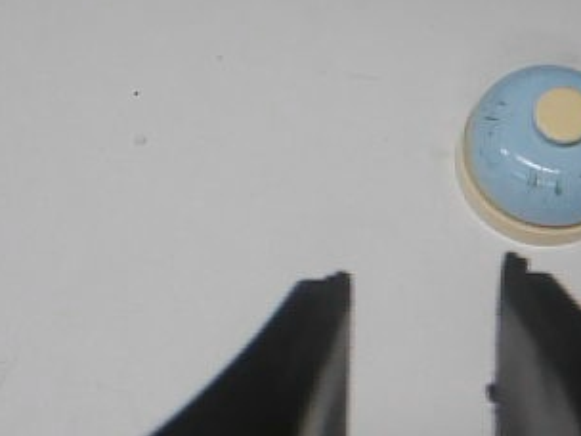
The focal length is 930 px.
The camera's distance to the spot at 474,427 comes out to 12.1 inches.
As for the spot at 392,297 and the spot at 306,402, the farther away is the spot at 392,297.
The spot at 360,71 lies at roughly 13.9 inches from the camera.
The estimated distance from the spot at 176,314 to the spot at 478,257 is 4.1 inches.
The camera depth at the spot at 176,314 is 12.9 inches.
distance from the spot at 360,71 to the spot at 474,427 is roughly 5.3 inches
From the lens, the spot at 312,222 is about 13.2 inches away.
